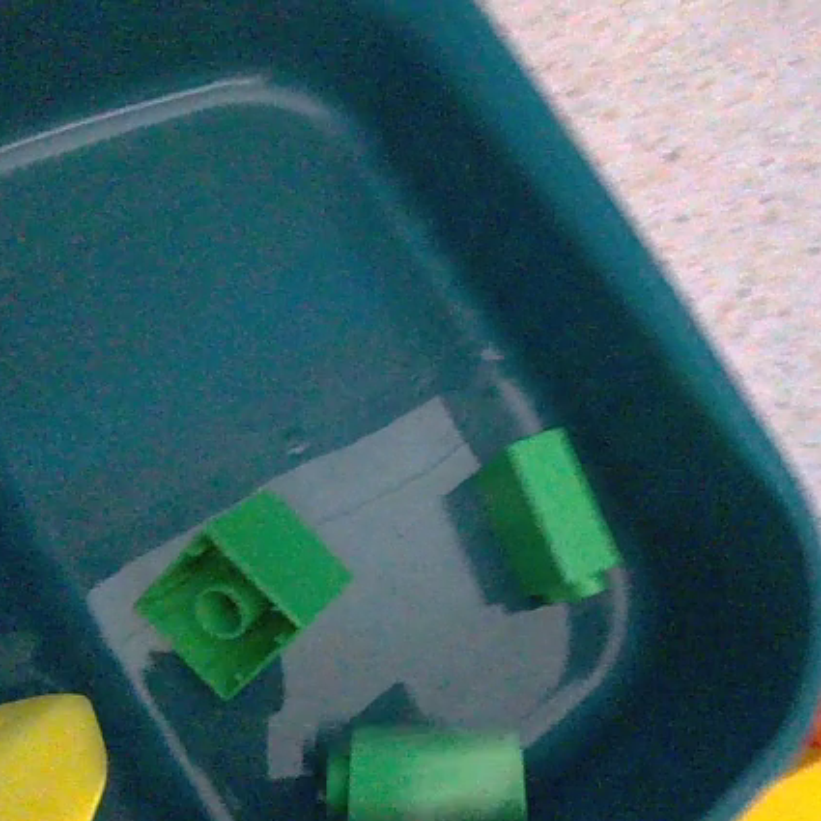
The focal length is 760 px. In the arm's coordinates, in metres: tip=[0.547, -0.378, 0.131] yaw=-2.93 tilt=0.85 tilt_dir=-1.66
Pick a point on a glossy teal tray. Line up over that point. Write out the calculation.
Glossy teal tray: pixel (709, 445)
Where the gripper would land: (337, 725)
Offset right in the image ≈ 0.078 m
Offset up in the image ≈ 0.065 m
Image right, in the arm's axes = (cos(yaw), sin(yaw)) = (cos(-2.93), sin(-2.93)) = (-0.978, -0.210)
Image up, in the arm's axes = (-sin(yaw), cos(yaw)) = (0.210, -0.978)
Move = offset right × image right + offset up × image up = 0.078 × (-0.978, -0.210) + 0.065 × (0.210, -0.978) = (-0.063, -0.080) m
Goal = tip + move = (0.547, -0.378) + (-0.063, -0.080) = (0.484, -0.458) m
Length of the move = √((-0.063)² + (-0.080)²) = 0.102 m
Already lined up (within 0.02 m)? 0.102 ≥ 0.02, so no
